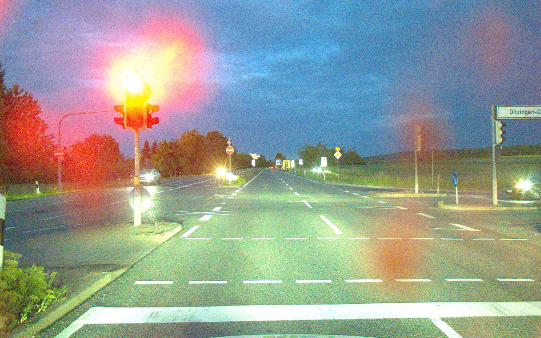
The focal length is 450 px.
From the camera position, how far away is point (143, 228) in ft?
34.0

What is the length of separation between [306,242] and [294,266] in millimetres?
2253

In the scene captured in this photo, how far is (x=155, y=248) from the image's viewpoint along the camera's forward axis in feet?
28.1

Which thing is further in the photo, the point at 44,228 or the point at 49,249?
the point at 44,228

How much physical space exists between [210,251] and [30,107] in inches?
1431

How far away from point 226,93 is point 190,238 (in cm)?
2574

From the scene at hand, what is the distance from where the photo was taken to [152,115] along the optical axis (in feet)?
35.3

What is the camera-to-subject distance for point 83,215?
15.7 m

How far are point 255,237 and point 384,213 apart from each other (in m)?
7.04

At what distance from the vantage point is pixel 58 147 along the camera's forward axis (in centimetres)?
3919

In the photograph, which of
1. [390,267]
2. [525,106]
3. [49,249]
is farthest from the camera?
[525,106]

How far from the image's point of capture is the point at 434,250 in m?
8.53

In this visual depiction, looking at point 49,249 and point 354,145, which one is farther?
point 354,145

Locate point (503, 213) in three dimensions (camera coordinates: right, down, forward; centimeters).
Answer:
(792, 156, 1578)

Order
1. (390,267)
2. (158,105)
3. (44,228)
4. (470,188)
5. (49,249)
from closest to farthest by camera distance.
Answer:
(390,267)
(49,249)
(158,105)
(44,228)
(470,188)

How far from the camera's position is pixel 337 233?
10.6m

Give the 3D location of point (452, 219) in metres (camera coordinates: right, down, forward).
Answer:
(5.50, 1.56, 14.10)

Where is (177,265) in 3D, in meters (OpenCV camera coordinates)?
(-1.52, 1.47, 7.12)

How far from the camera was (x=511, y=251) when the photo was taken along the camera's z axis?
8539mm

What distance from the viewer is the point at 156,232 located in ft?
32.4

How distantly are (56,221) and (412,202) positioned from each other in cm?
1475

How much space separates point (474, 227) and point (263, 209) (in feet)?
24.1

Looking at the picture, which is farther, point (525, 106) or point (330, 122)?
point (330, 122)
